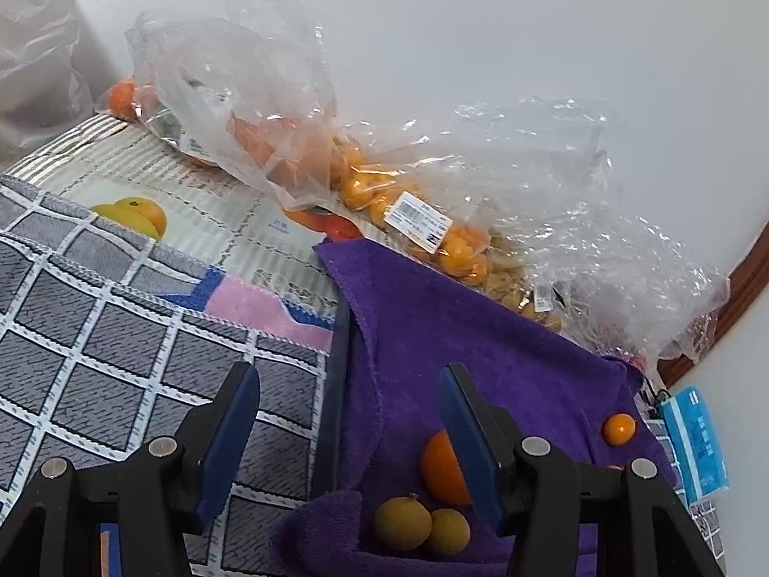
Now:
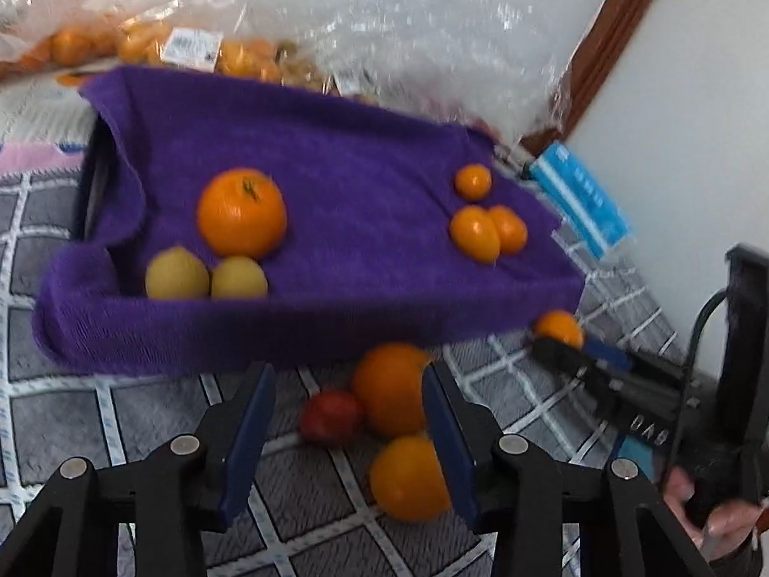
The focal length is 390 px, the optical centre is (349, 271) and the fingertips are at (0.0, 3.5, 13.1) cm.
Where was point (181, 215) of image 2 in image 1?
[403, 442]
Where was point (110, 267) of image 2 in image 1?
[360, 512]
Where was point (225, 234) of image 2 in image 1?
[445, 485]
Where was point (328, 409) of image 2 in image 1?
out of view
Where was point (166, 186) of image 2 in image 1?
[391, 402]
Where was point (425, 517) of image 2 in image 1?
out of view
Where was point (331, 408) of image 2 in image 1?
out of view
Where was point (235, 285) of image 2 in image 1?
[448, 537]
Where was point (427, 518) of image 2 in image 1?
out of view
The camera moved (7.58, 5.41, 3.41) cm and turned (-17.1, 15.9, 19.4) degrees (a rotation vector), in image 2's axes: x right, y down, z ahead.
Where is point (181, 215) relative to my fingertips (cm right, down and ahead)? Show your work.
Match in image 1: (403, 442)
Lens distortion: too large to triangulate
Depth by eye ≈ 18.5 cm
Right of the camera ≈ -8.6 cm
Down from the camera ≈ -2.9 cm
From the fingertips = (right, down, depth) - fingertips = (-8.6, -2.9, 18.5) - (0.0, 3.5, 13.1) = (-8.6, -6.4, 5.4) cm
Between the fingers? no
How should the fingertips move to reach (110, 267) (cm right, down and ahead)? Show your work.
Match in image 1: (360, 512)
Lens distortion: too large to triangulate
Depth by eye ≈ 12.3 cm
Right of the camera ≈ -8.7 cm
Down from the camera ≈ -0.1 cm
From the fingertips = (right, down, depth) - fingertips = (-8.7, -0.1, 12.3) - (0.0, 3.5, 13.1) = (-8.7, -3.6, -0.8) cm
Between the fingers? no
